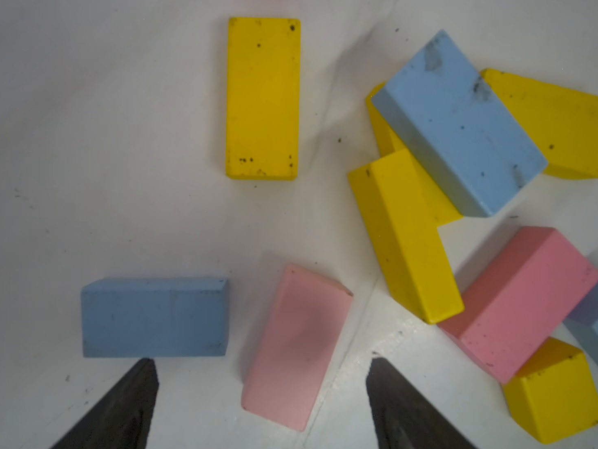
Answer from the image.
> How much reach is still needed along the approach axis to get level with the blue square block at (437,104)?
4.1cm
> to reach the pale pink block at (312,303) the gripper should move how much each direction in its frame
2.0cm to the right, 0.8cm up, 2.5cm forward
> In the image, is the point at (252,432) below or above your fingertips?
below
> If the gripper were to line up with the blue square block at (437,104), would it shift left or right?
right
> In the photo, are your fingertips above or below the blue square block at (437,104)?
below
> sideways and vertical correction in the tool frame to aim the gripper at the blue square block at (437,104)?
6.1cm to the right, 7.8cm up
